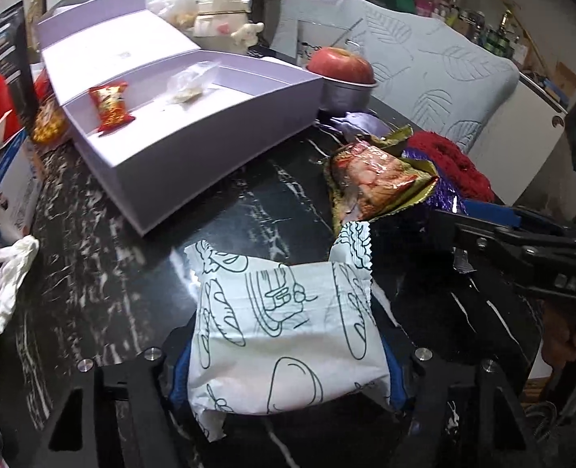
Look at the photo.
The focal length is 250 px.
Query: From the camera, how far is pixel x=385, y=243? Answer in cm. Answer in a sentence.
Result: The camera sees pixel x=385, y=243 at a depth of 17 centimeters.
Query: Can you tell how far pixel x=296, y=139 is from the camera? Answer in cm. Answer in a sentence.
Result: The distance from the camera to pixel x=296, y=139 is 24 centimeters.
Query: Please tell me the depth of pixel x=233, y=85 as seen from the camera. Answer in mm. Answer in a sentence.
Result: In this image, the depth of pixel x=233, y=85 is roughly 299 millimeters.
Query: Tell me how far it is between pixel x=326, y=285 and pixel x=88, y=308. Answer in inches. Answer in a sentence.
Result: The straight-line distance between pixel x=326, y=285 and pixel x=88, y=308 is 6 inches.
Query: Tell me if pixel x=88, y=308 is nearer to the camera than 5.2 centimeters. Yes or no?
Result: No.
